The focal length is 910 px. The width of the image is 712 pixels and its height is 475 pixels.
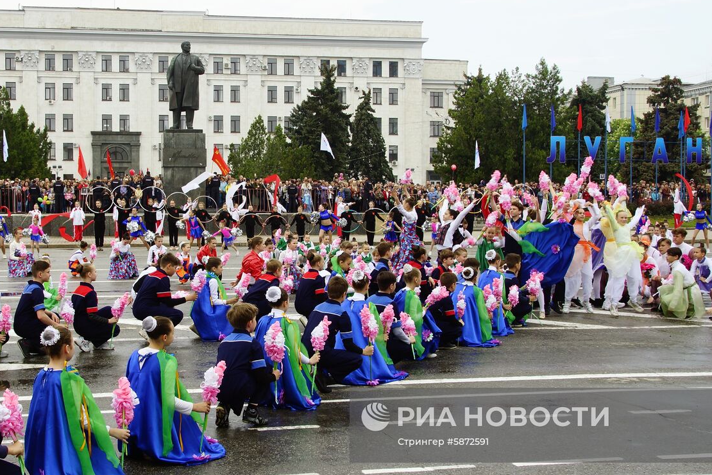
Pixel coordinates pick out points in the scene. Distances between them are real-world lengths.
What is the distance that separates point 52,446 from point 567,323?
410 inches

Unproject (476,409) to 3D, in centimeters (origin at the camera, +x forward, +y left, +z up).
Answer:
(945, -125, -177)

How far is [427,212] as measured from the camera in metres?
32.0

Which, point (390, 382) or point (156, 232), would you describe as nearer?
point (390, 382)

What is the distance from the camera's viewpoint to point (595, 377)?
11198 millimetres

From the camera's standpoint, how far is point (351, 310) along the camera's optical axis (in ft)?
34.2

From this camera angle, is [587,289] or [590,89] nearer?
[587,289]

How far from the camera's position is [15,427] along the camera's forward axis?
6723 millimetres

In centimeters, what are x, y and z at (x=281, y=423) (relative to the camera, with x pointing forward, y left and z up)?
(904, 74, -184)

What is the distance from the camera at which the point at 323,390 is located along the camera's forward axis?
33.7ft

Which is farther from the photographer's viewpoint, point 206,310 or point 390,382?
point 206,310

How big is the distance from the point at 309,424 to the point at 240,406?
0.70m

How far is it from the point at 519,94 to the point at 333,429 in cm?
5264

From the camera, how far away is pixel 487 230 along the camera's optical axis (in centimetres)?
1609

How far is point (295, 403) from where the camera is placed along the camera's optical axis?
955 centimetres

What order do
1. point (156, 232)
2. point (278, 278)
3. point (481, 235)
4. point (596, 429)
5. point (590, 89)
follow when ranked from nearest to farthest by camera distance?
point (596, 429)
point (278, 278)
point (481, 235)
point (156, 232)
point (590, 89)

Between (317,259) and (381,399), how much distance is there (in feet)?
11.4

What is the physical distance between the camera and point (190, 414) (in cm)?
783

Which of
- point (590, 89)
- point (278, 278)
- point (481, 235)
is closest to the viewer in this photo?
point (278, 278)

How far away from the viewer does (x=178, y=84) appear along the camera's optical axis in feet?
104

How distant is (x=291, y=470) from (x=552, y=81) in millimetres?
58333

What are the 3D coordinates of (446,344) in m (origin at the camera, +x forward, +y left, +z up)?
(13.37, -1.33, -1.56)

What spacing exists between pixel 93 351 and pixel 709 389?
8052mm
